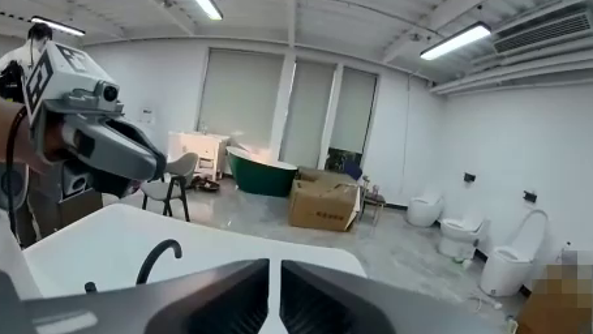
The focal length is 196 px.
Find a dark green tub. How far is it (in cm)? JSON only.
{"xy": [265, 171], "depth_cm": 330.6}
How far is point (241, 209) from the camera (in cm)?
273.1
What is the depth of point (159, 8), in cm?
226.6
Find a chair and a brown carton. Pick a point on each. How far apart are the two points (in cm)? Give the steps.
Chair: pixel (176, 182), depth ≈ 168.7 cm
Brown carton: pixel (323, 201), depth ≈ 235.8 cm
Difference across the image ≈ 152.7 cm
Depth difference = 235.8 - 168.7 = 67.1 cm
Total distance = sqrt(difference across the image^2 + depth difference^2) = sqrt(152.7^2 + 67.1^2) = 166.8 cm
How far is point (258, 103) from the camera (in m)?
3.881
